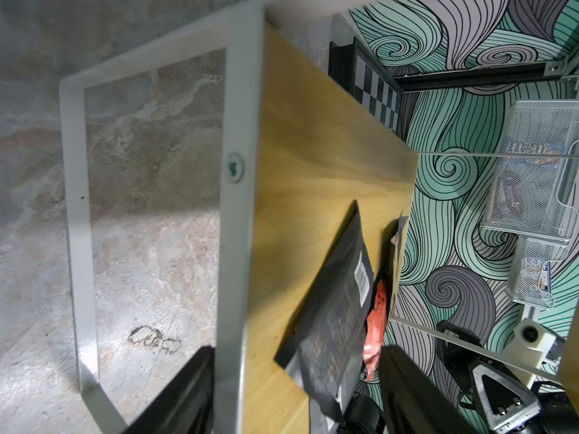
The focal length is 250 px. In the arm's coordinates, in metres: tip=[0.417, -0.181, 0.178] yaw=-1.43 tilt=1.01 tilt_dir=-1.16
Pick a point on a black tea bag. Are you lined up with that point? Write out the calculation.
Black tea bag: pixel (333, 317)
Where the gripper would land if it went straight down: (295, 355)
Gap right in the picture: about 0.028 m
Gap up in the picture: about 0.001 m
Picture right, in the arm's axes = (cos(yaw), sin(yaw)) = (cos(-1.43), sin(-1.43)) = (0.140, -0.990)
Picture up, in the arm's axes = (-sin(yaw), cos(yaw)) = (0.990, 0.140)
Move = gap right * picture right + gap up * picture up = 0.028 * (0.140, -0.990) + 0.001 * (0.990, 0.140) = (0.005, -0.028) m
New position = tip + move = (0.417, -0.181) + (0.005, -0.028) = (0.422, -0.209) m
Distance to move = sqrt(0.005^2 + (-0.028)^2) = 0.028 m
Lined up (within 0.02 m)? 0.028 >= 0.02, so no
